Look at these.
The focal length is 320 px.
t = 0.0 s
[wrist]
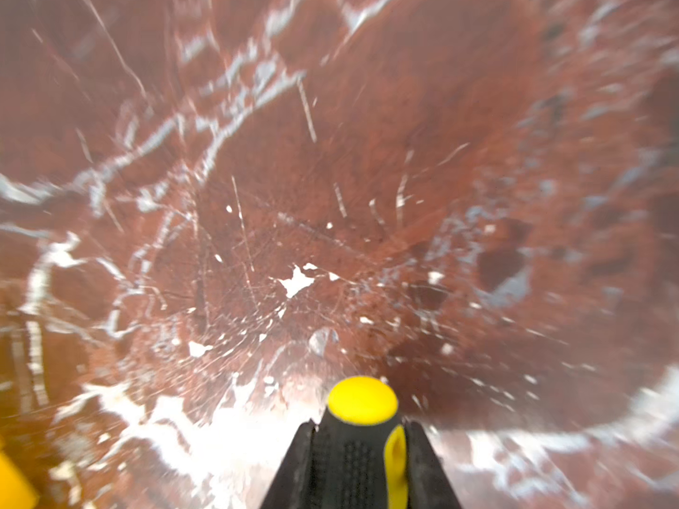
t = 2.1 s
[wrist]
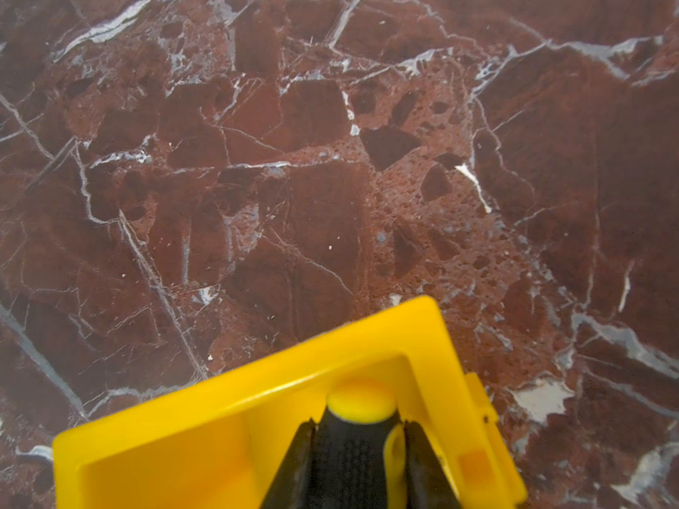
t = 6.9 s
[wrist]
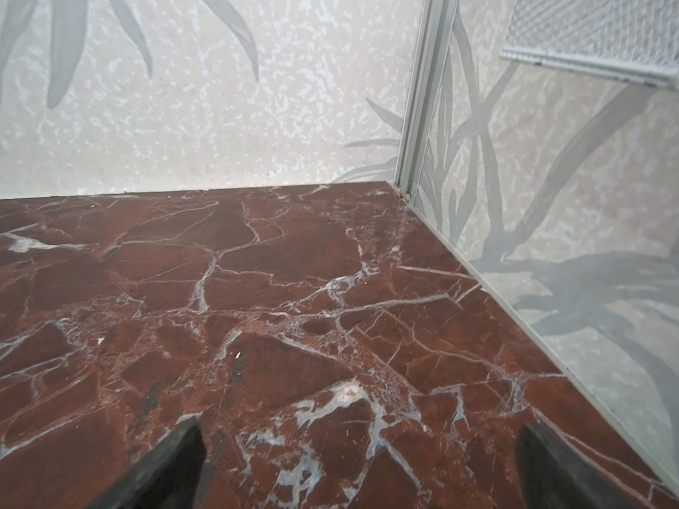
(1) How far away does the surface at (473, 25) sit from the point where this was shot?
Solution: About 39.1 cm.
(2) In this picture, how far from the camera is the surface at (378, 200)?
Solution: Depth: 46.2 cm.
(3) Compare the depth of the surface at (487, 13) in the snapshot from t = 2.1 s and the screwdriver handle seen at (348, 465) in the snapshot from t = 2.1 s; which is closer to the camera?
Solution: The screwdriver handle seen at (348, 465) in the snapshot from t = 2.1 s, it seems.
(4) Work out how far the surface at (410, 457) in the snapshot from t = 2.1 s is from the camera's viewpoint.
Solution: Close to 7.0 cm.
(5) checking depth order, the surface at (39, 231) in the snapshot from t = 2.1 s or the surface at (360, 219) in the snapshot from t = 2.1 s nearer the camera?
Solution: The surface at (360, 219) in the snapshot from t = 2.1 s is closer to the camera.
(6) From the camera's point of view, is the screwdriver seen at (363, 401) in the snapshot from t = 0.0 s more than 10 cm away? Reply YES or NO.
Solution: NO.
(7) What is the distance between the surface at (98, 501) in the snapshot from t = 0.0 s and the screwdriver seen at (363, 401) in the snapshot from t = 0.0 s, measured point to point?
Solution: approx 14.9 cm
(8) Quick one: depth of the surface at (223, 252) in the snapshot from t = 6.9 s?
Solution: Maybe 34.0 cm.
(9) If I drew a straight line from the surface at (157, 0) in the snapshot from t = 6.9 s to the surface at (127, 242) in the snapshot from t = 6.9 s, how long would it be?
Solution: That's roughly 25.6 cm.
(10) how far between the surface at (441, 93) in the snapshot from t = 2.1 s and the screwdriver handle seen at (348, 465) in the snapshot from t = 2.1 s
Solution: It comes to 16.0 cm.
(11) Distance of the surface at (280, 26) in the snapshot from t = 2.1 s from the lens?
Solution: 20.3 cm or so.
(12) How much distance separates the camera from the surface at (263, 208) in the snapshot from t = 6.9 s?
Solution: Somewhere near 41.6 cm.
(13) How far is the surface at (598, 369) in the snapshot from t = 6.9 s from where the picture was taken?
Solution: It's about 28.3 cm away.
